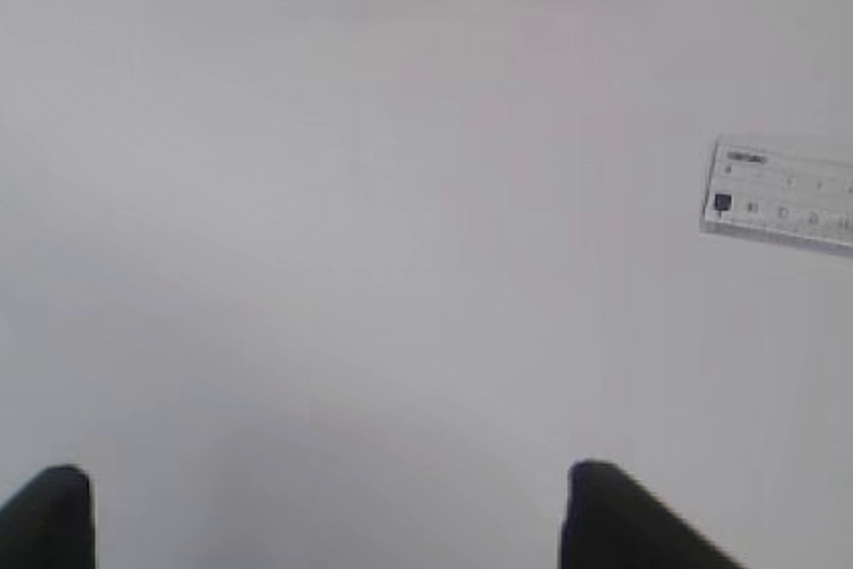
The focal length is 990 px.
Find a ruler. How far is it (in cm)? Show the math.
Position in the image: (839, 207)
Opposite edges: (828, 249), (843, 164)
Apparent size = √((843 − 828)² + (249 − 164)²) = 86 px
Real size ≈ 2.8 cm
Depth = focal length × real size ÷ apparent size = 990 × 2.8 ÷ 86 = 32.2 cm
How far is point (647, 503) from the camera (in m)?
0.107
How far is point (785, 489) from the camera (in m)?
0.326
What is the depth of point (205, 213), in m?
0.293
